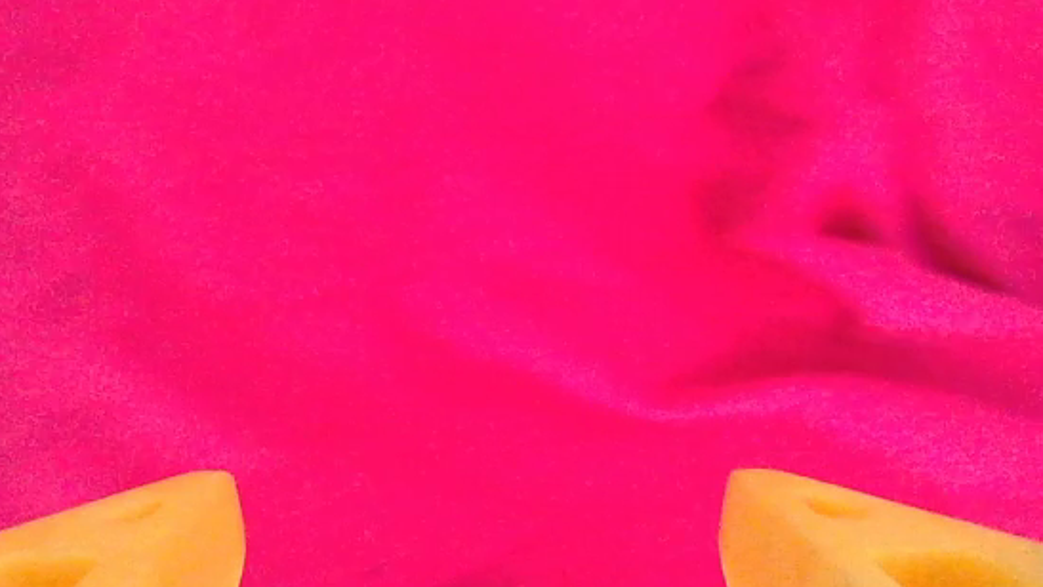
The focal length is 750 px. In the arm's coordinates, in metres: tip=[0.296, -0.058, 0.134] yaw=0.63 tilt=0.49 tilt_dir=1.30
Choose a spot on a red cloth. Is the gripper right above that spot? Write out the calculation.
Red cloth: pixel (475, 159)
Where the gripper would land: (312, 299)
Gap right in the picture ≈ 0.045 m
Gap up in the picture ≈ 0.036 m
Picture right, in the arm's axes = (cos(yaw), sin(yaw)) = (cos(0.63), sin(0.63)) = (0.808, 0.589)
Picture up, in the arm's axes = (-sin(yaw), cos(yaw)) = (-0.589, 0.808)
Move = gap right · picture right + gap up · picture up = 0.045 · (0.808, 0.589) + 0.036 · (-0.589, 0.808) = (0.015, 0.056) m
New position = tip + move = (0.296, -0.058) + (0.015, 0.056) = (0.311, -0.002) m
Length of the move = √(0.015² + 0.056²) = 0.058 m
Lined up (within 0.02 m)? 0.058 ≥ 0.02, so no
